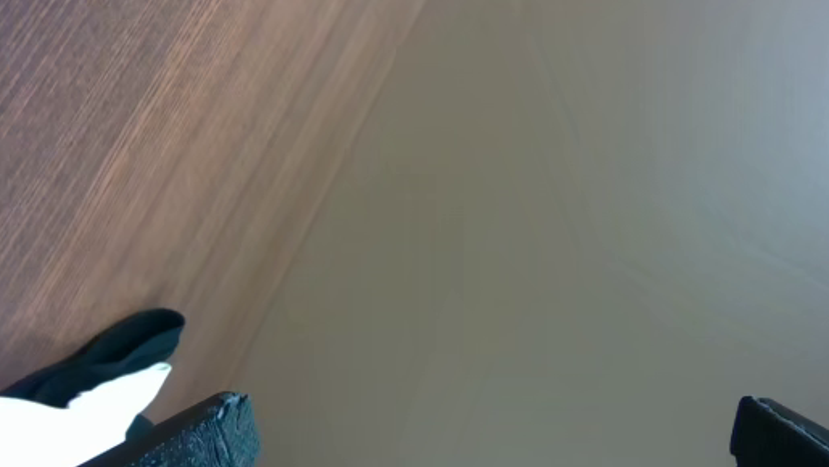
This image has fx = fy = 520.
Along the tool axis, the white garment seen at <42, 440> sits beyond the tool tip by 10 cm.
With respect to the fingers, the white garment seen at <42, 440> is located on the left.
